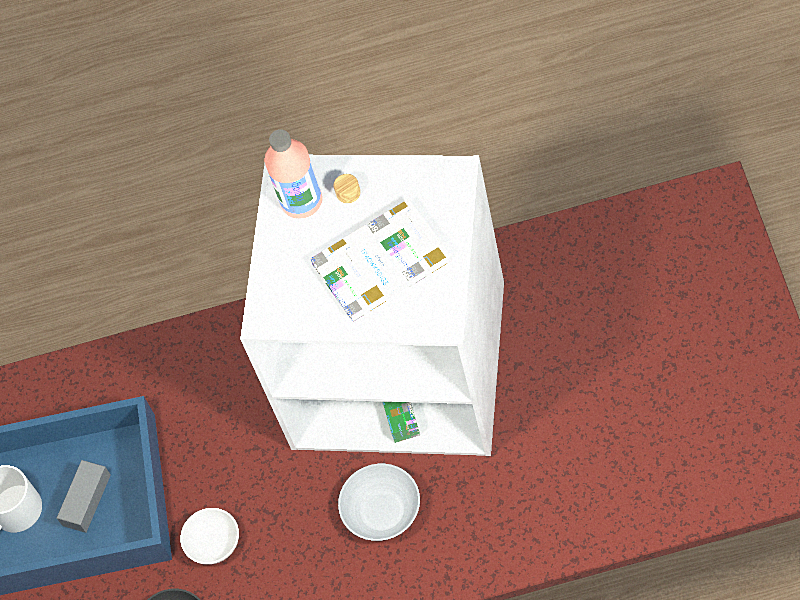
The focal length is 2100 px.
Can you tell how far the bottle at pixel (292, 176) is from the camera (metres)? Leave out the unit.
3.0
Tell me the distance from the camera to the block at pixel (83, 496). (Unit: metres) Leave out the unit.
3.4
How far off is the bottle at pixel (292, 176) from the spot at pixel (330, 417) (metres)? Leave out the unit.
0.5
